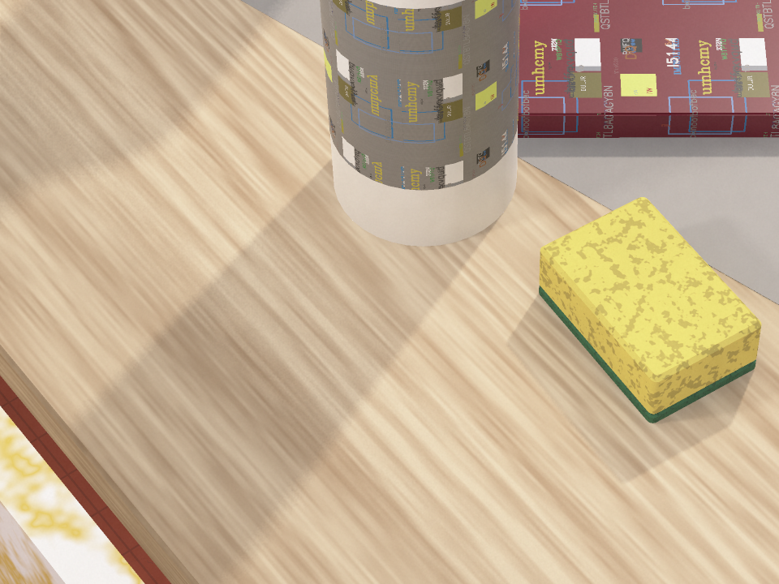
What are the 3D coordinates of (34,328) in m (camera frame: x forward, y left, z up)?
(1.086, 0.163, -0.017)

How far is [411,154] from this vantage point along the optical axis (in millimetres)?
1058

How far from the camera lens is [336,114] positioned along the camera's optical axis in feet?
3.518

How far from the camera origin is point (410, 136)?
1049 millimetres

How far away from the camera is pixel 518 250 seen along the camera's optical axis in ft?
3.627

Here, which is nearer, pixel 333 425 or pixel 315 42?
pixel 333 425

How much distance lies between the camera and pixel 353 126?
106.2 cm

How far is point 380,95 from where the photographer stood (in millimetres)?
1034

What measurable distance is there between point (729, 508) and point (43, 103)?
0.401 metres

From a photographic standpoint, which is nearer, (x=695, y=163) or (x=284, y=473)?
(x=284, y=473)

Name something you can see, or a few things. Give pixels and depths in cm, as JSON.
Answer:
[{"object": "sponge", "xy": [648, 309], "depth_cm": 103.9}]

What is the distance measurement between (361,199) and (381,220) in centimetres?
1.4

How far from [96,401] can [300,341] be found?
9.6cm

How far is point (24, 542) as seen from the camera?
0.780 m

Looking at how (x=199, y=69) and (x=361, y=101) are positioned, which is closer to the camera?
(x=361, y=101)

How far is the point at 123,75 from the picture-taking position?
118.4 cm

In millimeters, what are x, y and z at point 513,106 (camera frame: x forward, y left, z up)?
(1074, -56, 84)

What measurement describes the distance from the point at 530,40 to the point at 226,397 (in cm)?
24.8
